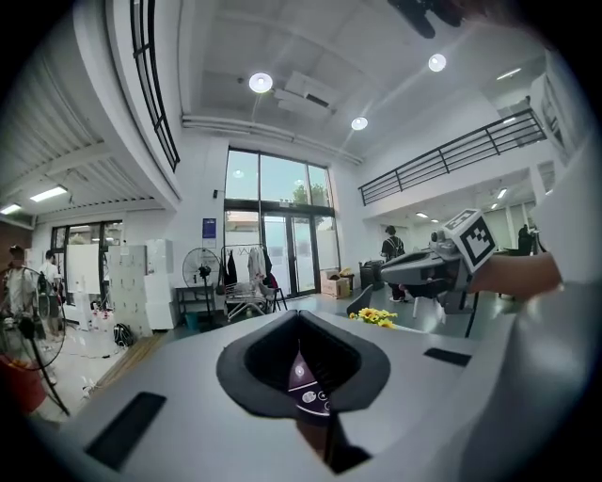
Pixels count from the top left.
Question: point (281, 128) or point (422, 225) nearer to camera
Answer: point (281, 128)

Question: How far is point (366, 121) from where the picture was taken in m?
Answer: roughly 3.35 m

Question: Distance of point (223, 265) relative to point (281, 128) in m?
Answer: roughly 4.34 m

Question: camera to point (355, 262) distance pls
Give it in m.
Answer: roughly 4.68 m

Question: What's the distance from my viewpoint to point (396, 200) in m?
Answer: roughly 4.04 m

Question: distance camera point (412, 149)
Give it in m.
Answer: roughly 3.34 m

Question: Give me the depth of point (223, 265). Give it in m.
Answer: roughly 2.84 m

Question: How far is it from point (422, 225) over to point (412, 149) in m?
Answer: roughly 3.03 m

